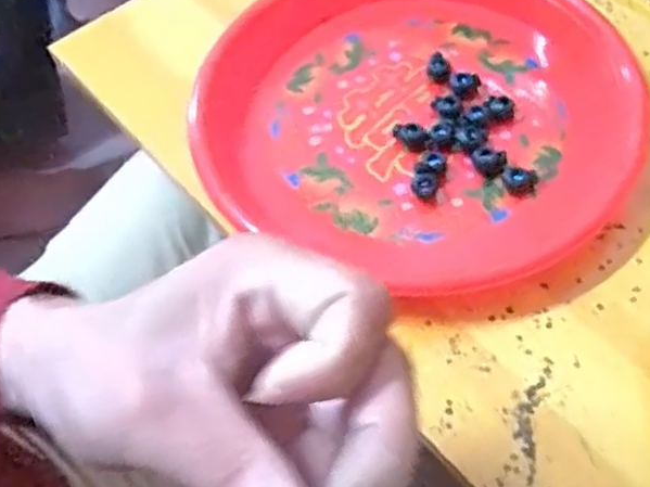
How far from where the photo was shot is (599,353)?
0.358 metres

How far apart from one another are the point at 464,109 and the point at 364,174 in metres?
0.073

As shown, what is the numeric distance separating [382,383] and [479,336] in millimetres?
178

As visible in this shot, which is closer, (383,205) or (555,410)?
(555,410)

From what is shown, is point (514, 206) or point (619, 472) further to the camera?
point (514, 206)

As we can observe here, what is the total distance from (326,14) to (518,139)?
0.156m

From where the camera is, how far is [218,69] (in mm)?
468

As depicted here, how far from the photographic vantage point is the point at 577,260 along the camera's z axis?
15.25 inches

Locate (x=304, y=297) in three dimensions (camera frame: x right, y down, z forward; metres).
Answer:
(-0.005, 0.015, 0.204)

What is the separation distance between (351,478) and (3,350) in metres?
0.133

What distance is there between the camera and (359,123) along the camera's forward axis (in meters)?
0.449

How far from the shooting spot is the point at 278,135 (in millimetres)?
449

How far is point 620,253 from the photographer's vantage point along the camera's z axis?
387mm

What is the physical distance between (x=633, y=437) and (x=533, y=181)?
0.144 m

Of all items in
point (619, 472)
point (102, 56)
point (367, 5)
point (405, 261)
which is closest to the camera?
point (619, 472)

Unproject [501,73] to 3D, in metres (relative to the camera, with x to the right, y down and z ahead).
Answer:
(0.112, -0.108, 0.463)

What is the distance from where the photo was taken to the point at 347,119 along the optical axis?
45.3 centimetres

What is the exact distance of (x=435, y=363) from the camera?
36.5 centimetres

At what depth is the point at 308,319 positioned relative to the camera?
0.661 ft

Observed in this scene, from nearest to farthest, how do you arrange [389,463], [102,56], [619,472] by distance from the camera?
[389,463]
[619,472]
[102,56]

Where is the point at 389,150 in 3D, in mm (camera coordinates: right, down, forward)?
(38, -54, 431)

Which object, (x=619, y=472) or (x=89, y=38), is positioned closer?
(x=619, y=472)

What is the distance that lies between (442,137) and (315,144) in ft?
0.246
